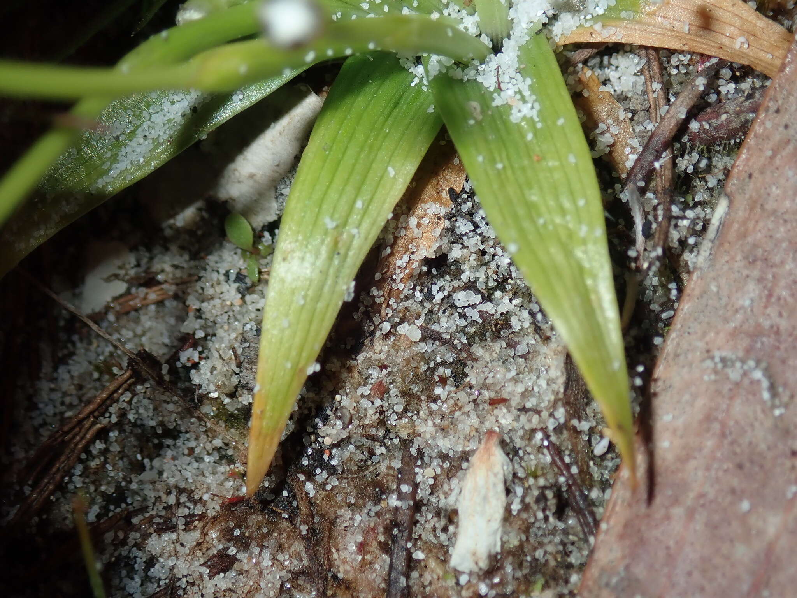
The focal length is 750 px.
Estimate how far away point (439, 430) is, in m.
0.037
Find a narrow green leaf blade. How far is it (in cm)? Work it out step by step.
Location: (332, 226)
Edges: (246, 488), (393, 57)
Span in the image = sqrt((393 - 246)^2 + (488 - 57)^2) = 455 px
Physical span: about 2.1 cm
Depth = focal length * physical span / span in the image = 750 * 2.1 / 455 = 3.5 cm
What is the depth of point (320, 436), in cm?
3.9
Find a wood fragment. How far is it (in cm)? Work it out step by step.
Location: (663, 163)
Edges: (645, 273), (655, 48)
Span in the image = sqrt((655 - 645)^2 + (273 - 48)^2) = 225 px
Physical span: about 1.1 cm
Depth = focal length * physical span / span in the image = 750 * 1.1 / 225 = 3.7 cm
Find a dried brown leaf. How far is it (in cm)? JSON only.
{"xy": [419, 221], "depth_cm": 3.9}
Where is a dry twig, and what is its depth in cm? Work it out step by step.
Location: (659, 158)
Edges: (637, 266), (707, 65)
Span in the image = sqrt((707 - 637)^2 + (266 - 65)^2) = 213 px
Physical span: about 1.0 cm
Depth = focal length * physical span / span in the image = 750 * 1.0 / 213 = 3.5 cm
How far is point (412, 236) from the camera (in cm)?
3.8
